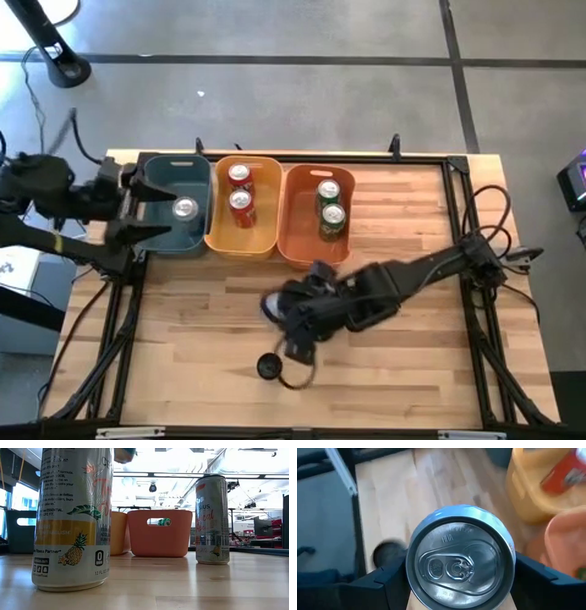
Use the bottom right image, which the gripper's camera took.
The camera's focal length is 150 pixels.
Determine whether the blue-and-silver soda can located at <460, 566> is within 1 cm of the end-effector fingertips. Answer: no
